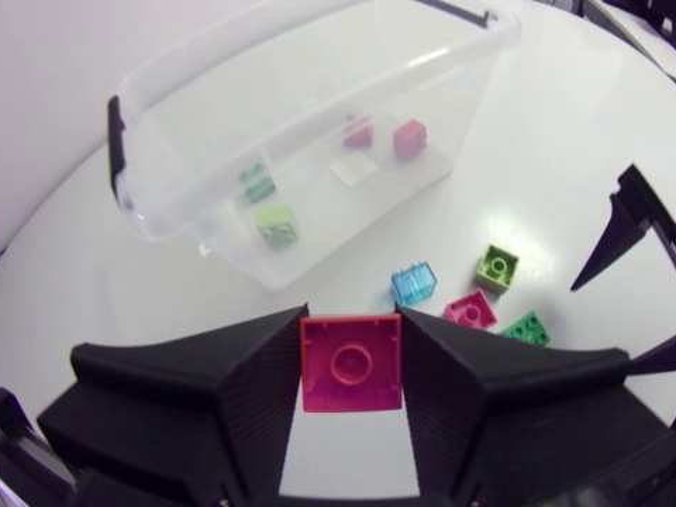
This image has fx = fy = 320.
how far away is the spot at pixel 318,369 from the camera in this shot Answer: 9.7 cm
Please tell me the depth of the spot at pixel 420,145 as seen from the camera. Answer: 23.0 cm
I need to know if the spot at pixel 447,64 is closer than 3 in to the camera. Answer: No
